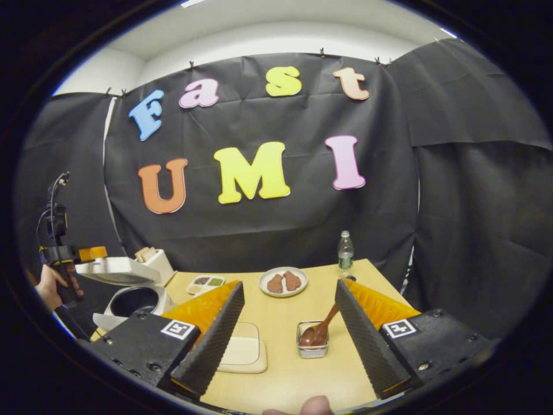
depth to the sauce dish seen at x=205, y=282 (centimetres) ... 71.7
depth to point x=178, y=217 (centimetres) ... 86.8
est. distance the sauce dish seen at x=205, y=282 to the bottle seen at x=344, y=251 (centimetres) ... 60.5
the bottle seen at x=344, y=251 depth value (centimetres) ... 64.1
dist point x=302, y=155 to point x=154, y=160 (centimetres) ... 79.4
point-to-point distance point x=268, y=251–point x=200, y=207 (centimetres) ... 42.2
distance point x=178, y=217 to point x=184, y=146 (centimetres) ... 41.7
